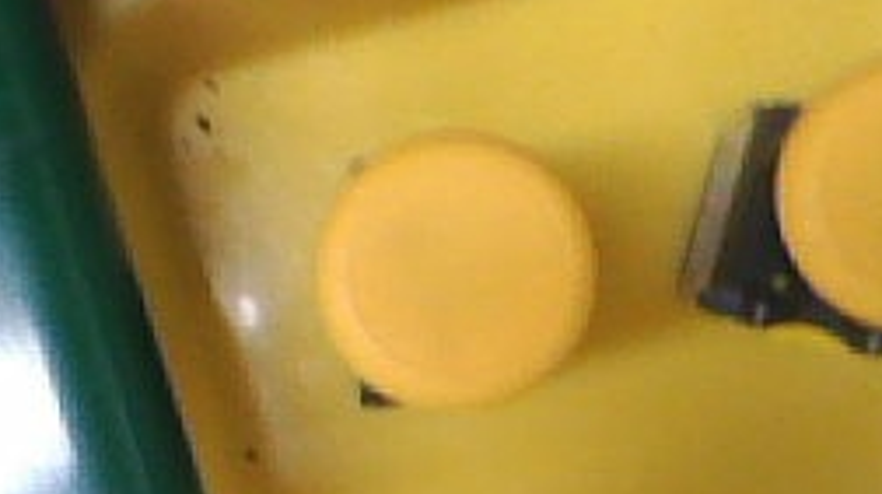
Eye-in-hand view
(1) I need the width of the yellow button at pixel (453, 254).
Solution: 3.6 centimeters
(2) Find the distance between the yellow button at pixel (453, 254) and the camera.
Solution: 22.6 centimeters
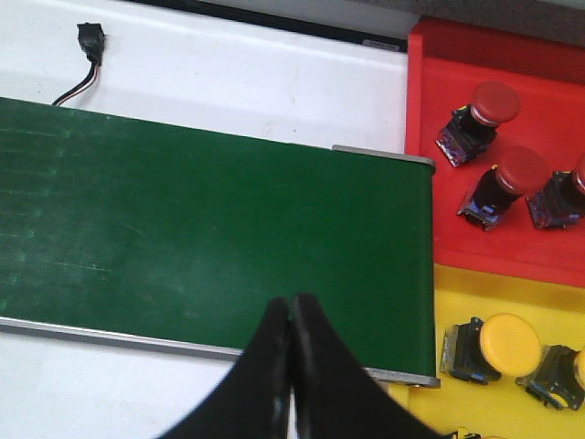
(3) Find the distance between the yellow button at pixel (508, 340) and the camera.
Solution: 27.9 centimeters
